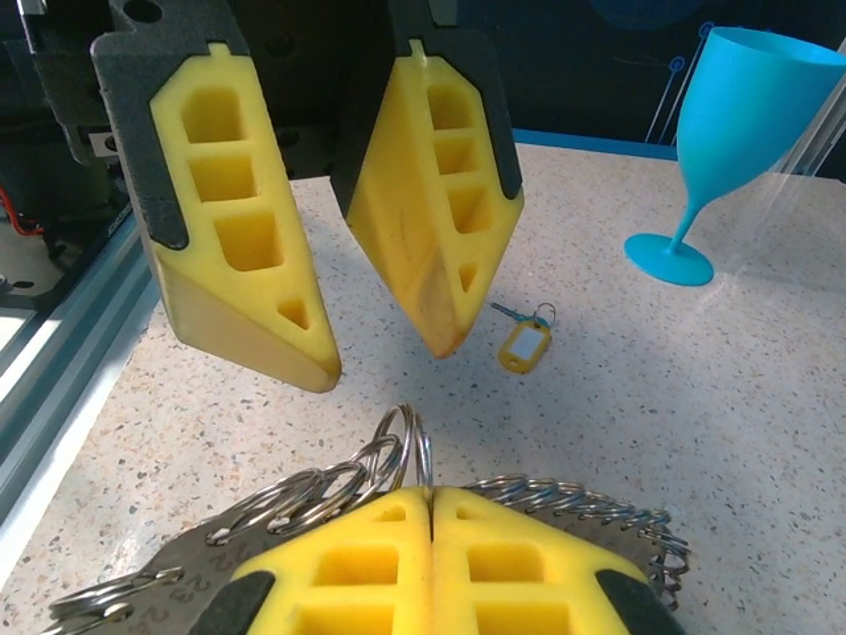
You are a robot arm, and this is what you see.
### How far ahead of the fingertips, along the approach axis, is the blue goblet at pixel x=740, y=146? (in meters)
0.285 m

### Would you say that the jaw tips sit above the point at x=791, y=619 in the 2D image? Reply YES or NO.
YES

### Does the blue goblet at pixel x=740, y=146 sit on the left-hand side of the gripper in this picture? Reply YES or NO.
NO

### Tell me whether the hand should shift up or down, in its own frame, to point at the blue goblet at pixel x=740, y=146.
up

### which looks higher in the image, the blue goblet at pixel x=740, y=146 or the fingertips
the blue goblet at pixel x=740, y=146

